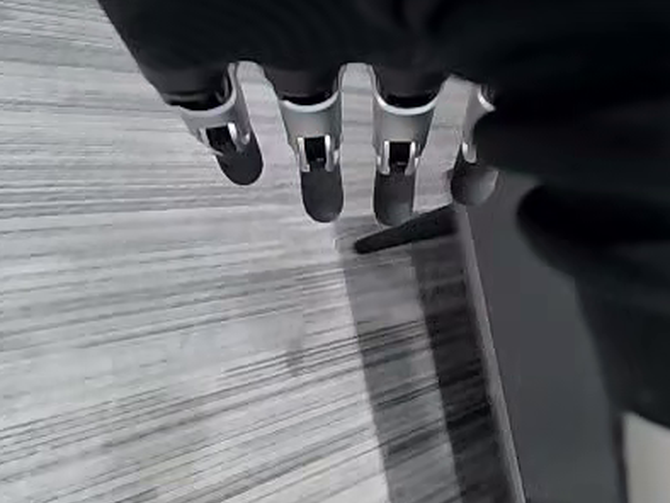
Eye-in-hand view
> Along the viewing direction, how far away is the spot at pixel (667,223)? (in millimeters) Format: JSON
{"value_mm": 53}
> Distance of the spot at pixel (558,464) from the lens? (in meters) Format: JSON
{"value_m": 0.495}
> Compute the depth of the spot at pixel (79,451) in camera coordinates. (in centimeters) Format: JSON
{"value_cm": 54.9}
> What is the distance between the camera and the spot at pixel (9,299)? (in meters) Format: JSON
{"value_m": 0.546}
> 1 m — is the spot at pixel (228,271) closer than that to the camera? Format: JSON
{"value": true}
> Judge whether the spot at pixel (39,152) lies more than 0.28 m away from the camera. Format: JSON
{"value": true}
